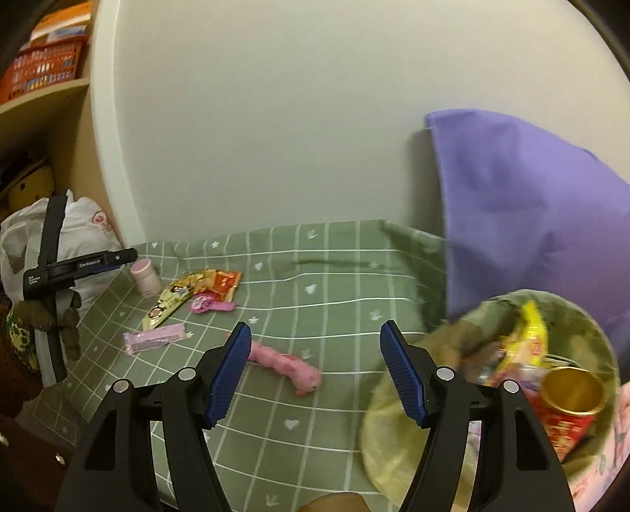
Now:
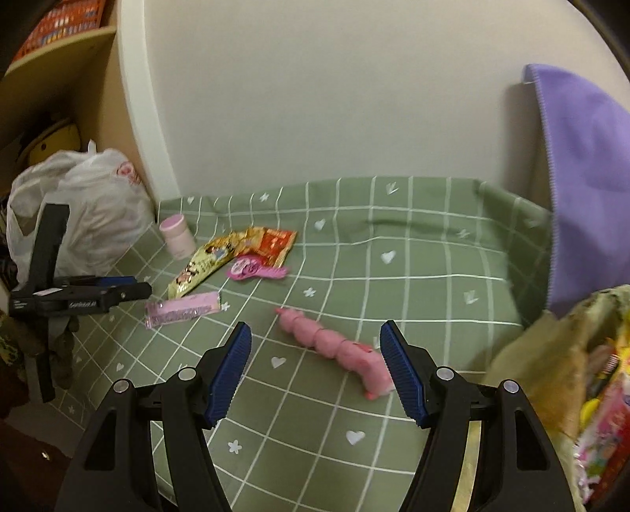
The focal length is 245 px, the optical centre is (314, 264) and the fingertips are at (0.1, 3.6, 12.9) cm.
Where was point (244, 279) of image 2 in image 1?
[202, 313]
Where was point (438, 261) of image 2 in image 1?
[350, 289]
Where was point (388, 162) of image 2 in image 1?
[309, 213]
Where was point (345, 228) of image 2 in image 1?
[278, 268]
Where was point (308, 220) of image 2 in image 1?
[250, 263]
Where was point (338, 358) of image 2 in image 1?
[274, 367]
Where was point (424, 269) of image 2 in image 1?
[338, 297]
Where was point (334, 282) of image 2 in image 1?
[271, 311]
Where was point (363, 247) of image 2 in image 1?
[292, 282]
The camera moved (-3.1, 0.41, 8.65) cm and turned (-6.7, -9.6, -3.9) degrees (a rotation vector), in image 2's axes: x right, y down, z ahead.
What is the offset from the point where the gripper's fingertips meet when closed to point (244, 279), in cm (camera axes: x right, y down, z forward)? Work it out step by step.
Same point in image 1: (202, 313)
Lens distortion: small
Without the rotation = (202, 313) rotated by (6.7, 9.6, 3.9) degrees = (248, 276)
Shift in x = 248 - 244 = 4 px, too small to triangulate
Estimated depth ~ 33.1 cm
Right of the camera ~ -9.8 cm
Down from the camera ~ 2.2 cm
Offset = (right, down, depth) - fingertips = (-9.8, 2.2, 33.1) - (0.1, 3.6, 12.9) = (-9.9, -1.4, 20.2) cm
Between the fingers? no
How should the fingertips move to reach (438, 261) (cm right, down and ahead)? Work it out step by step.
Same point in image 1: (350, 289)
Lens distortion: too large to triangulate
Estimated depth ~ 24.6 cm
Right of the camera ~ 13.7 cm
Down from the camera ~ -0.3 cm
Offset = (right, down, depth) - fingertips = (13.7, -0.3, 24.6) - (0.1, 3.6, 12.9) = (13.6, -3.9, 11.7) cm
Between the fingers? no
